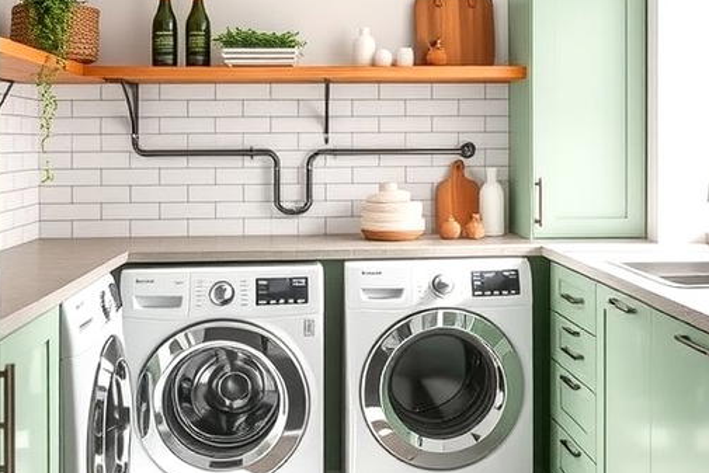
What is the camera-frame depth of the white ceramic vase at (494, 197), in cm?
435.9
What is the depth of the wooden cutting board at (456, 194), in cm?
446.1
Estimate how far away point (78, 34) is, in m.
4.039
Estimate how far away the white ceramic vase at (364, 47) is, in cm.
423.8
